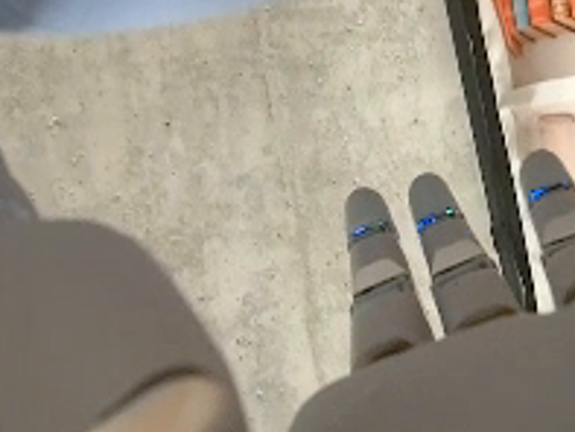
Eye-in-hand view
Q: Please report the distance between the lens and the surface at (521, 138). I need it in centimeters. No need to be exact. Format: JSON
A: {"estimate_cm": 53}
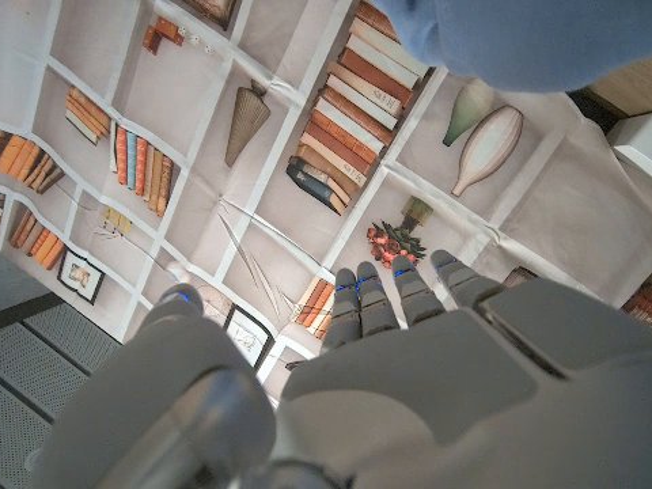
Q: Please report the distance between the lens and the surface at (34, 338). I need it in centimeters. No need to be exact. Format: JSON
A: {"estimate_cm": 131}
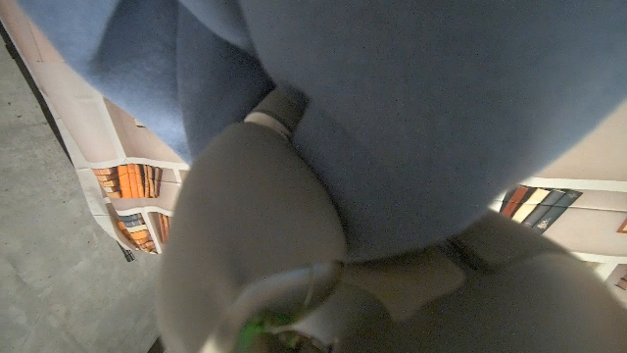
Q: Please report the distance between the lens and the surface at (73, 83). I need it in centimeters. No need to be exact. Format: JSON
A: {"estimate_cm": 49}
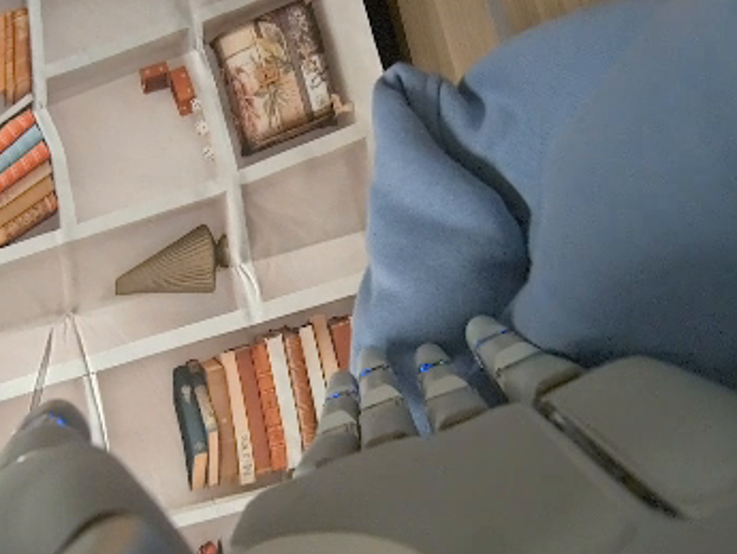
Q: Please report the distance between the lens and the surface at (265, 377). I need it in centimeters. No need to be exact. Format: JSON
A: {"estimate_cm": 48}
